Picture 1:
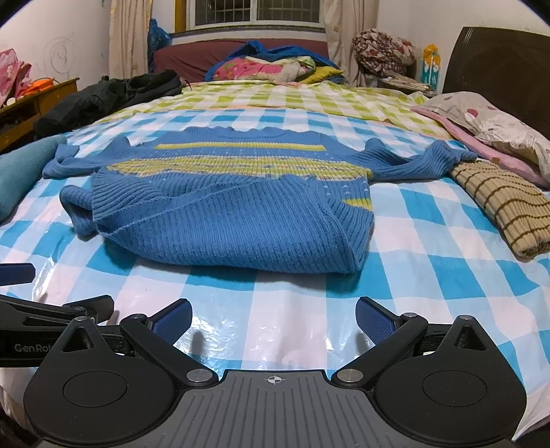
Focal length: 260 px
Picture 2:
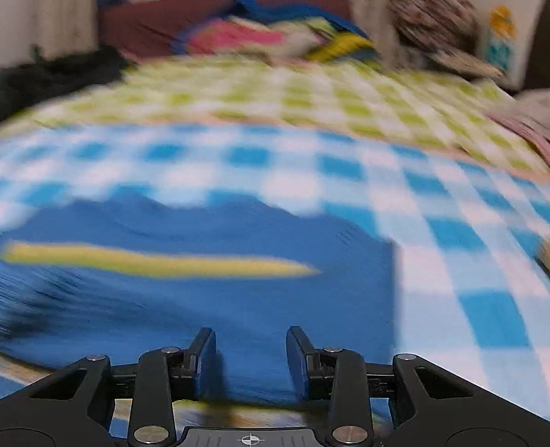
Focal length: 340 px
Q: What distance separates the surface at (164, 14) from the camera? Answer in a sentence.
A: That's 177.0 centimetres.
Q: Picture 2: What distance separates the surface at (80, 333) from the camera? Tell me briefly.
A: Roughly 16.0 centimetres from the viewpoint.
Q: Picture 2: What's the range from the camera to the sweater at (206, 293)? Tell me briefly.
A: Close to 20.3 centimetres.
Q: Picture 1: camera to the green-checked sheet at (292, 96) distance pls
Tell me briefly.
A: Looks like 80.5 centimetres.
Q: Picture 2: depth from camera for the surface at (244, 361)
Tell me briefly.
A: Somewhere near 16.2 centimetres.
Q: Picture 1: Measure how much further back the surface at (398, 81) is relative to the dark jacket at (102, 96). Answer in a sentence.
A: The surface at (398, 81) is farther by 64.4 centimetres.
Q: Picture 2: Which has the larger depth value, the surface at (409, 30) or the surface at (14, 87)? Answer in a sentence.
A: The farther one is the surface at (409, 30).
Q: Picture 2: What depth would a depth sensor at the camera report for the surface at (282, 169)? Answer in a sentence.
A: Its depth is about 38.3 centimetres.
